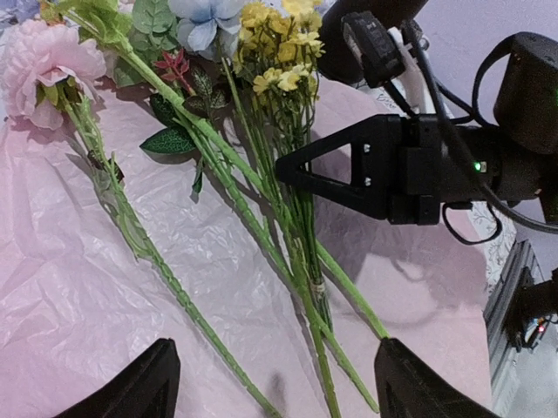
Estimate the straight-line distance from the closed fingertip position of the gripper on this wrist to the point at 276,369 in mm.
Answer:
104

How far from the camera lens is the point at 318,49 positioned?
182 mm

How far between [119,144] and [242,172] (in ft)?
0.31

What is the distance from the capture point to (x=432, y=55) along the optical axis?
0.58m

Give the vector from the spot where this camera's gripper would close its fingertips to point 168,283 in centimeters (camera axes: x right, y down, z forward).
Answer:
(-6.8, -0.3, 7.9)

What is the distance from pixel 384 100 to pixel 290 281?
326mm

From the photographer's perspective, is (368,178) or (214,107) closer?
(368,178)

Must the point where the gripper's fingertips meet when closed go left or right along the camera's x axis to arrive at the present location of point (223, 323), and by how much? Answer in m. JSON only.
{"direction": "left", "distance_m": 0.034}

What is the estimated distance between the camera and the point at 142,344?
15.0 centimetres

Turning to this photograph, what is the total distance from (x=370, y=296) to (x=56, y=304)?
23.4cm

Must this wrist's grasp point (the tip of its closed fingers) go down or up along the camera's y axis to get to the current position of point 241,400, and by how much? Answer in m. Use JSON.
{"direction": "down", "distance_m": 0.073}

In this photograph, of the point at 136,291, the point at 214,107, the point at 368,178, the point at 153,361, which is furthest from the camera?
the point at 214,107

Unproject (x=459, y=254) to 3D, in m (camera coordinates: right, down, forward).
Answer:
(0.233, 0.063, 0.325)

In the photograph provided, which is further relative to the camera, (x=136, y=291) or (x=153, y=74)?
(x=153, y=74)

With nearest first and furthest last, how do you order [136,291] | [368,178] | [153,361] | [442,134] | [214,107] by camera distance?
[153,361] < [442,134] < [136,291] < [368,178] < [214,107]

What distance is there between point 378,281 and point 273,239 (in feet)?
0.35

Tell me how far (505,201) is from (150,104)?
0.29m

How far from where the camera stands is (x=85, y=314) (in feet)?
0.46

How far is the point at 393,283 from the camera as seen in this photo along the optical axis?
256mm

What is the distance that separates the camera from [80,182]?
17.1 centimetres

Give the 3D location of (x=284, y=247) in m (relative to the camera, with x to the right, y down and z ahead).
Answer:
(0.006, 0.031, 0.215)

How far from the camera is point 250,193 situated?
0.22 meters

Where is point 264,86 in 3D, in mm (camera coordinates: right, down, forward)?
(-8, -79, 187)

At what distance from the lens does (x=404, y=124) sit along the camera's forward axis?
0.568ft

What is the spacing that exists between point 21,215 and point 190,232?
118 millimetres

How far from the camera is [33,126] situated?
0.17 m
